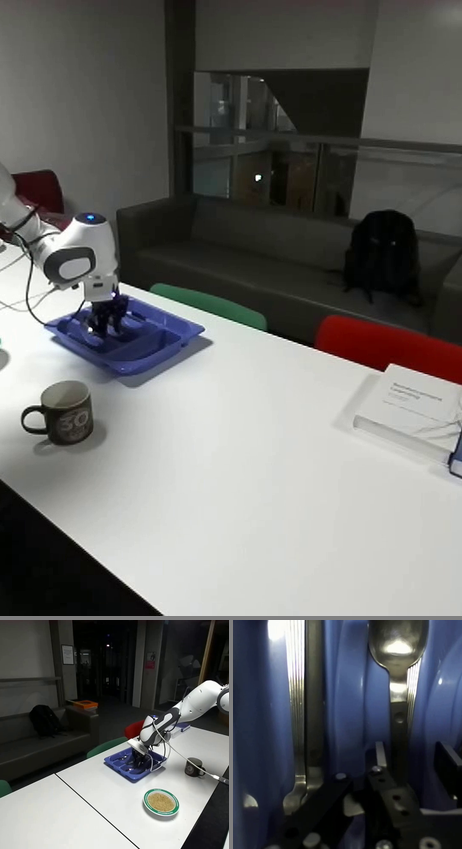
Give the depth of the blue cutlery tray at 350,676 relative to the camera. Answer: 14.9 centimetres or so.
The metal spoon at 398,644: less than 30 centimetres from camera? Answer: Yep.
What's the camera depth reading for the ribbed metal handle at 414,686? Answer: Roughly 16.1 centimetres.
